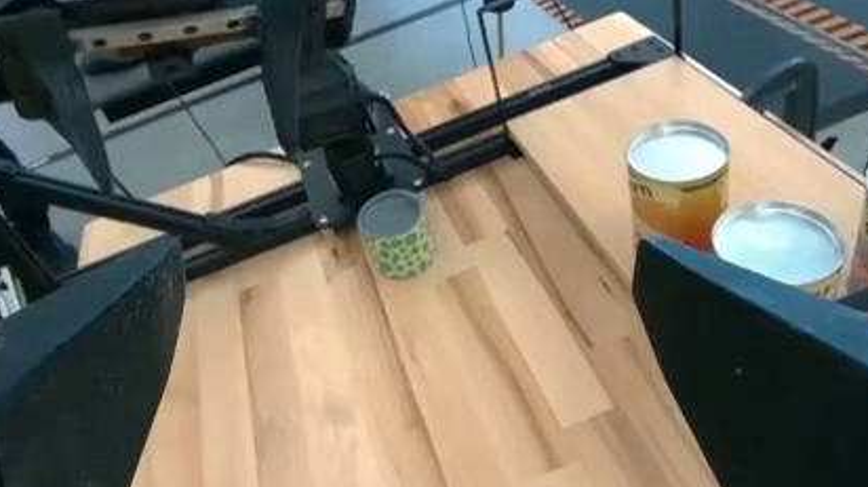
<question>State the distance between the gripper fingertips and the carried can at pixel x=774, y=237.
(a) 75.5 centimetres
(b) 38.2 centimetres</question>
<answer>b</answer>
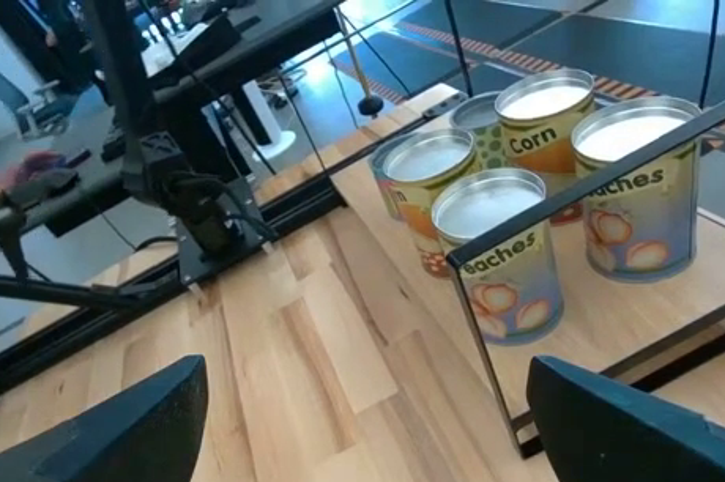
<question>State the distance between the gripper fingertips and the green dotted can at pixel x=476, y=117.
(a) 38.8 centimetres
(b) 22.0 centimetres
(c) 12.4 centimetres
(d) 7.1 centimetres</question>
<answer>a</answer>
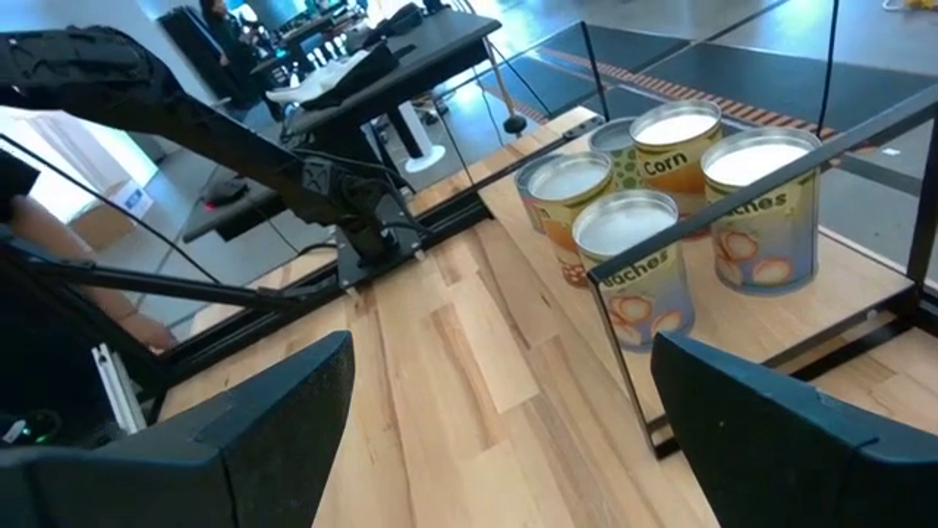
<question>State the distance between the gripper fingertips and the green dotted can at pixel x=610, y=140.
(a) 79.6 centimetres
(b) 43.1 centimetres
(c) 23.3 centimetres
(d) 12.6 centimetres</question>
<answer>b</answer>
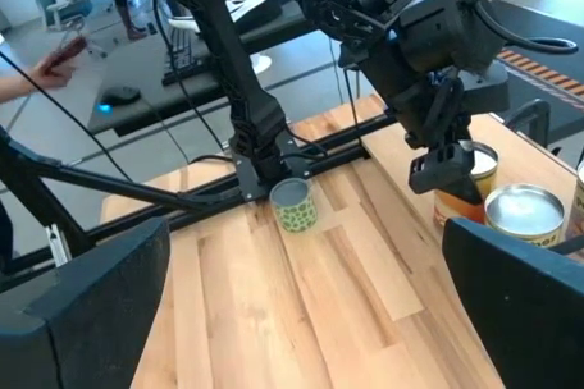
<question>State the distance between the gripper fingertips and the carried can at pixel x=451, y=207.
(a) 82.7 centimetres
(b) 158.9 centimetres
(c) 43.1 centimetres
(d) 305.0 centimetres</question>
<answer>c</answer>
